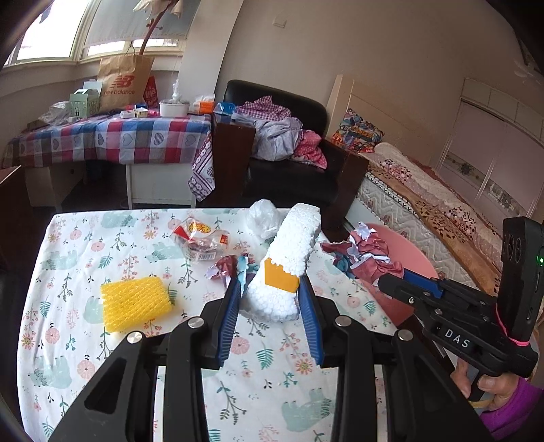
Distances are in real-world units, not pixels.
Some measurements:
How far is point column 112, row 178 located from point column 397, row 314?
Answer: 171.8 centimeters
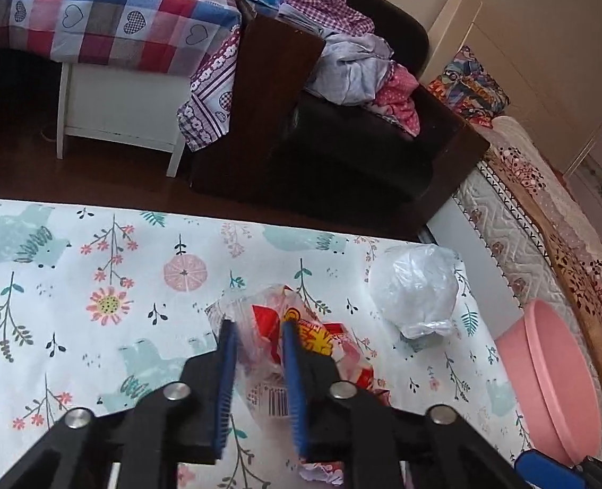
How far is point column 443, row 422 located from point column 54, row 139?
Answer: 115.1 centimeters
